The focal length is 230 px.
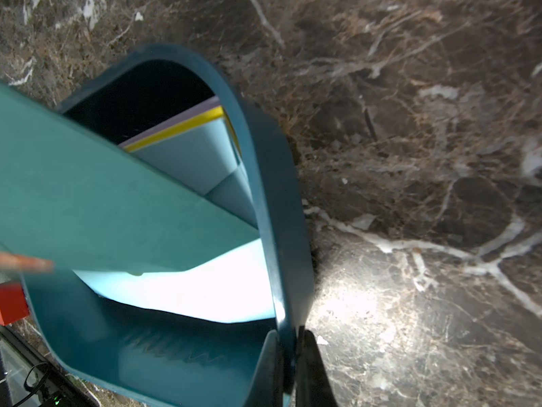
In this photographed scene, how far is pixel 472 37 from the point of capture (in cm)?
9.5

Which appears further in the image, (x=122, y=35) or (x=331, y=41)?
(x=122, y=35)

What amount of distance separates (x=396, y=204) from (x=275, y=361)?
0.093 meters

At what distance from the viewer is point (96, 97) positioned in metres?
0.119

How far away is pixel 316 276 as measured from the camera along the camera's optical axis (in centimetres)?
14.6

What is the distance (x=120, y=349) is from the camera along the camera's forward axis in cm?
17.6

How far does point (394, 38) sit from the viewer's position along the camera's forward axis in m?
0.109

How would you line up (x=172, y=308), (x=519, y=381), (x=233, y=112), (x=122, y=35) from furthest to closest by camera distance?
(x=122, y=35) > (x=172, y=308) > (x=519, y=381) > (x=233, y=112)

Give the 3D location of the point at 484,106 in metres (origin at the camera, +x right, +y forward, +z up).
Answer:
(0.096, 0.096, 0.040)

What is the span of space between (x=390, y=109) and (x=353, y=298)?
0.339 ft

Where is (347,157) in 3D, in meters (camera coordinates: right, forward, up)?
(0.044, 0.127, 0.024)

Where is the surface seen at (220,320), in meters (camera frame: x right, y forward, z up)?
(-0.033, 0.153, -0.072)

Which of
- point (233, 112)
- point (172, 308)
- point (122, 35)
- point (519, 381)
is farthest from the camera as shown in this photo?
point (122, 35)

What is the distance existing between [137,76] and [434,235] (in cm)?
16.0

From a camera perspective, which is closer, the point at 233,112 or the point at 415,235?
the point at 233,112

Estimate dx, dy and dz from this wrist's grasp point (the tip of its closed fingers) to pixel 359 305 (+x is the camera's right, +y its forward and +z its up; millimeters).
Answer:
(48, 42, -6)

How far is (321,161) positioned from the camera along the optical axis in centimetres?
13.5

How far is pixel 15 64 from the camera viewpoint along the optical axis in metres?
0.291

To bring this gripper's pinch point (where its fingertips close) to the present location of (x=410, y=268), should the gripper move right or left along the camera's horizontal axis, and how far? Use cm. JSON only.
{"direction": "right", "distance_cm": 6.9}

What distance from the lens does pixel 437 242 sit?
0.112 meters

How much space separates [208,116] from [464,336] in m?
0.166

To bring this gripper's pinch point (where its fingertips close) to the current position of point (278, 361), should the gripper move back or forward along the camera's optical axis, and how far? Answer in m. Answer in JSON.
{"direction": "back", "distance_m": 0.018}

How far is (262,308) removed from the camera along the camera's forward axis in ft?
0.438

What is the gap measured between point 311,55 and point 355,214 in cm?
8.7

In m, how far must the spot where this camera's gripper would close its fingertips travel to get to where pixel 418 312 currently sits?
0.080

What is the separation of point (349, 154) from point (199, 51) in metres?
0.124

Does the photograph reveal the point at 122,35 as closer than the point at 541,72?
No
